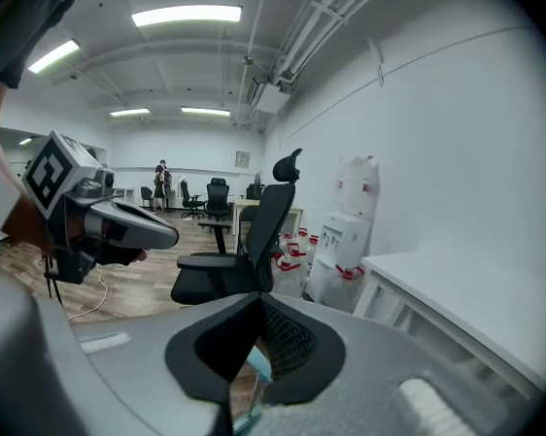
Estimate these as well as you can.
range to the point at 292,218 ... 2328 millimetres
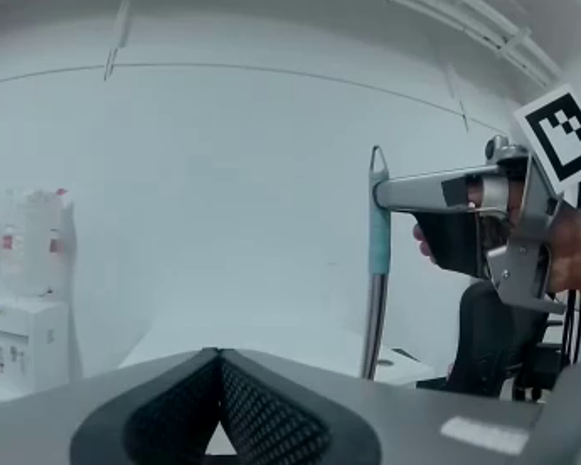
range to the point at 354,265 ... 1321 millimetres
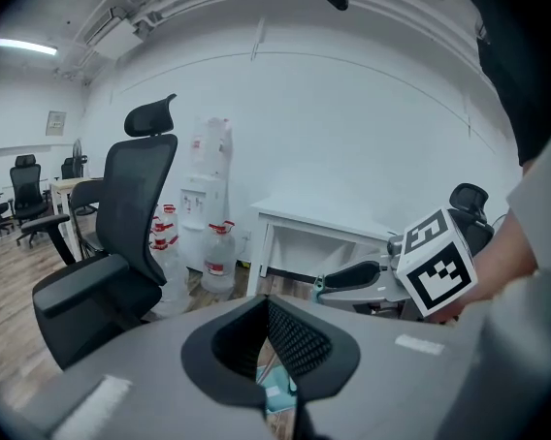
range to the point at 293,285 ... 1309 millimetres
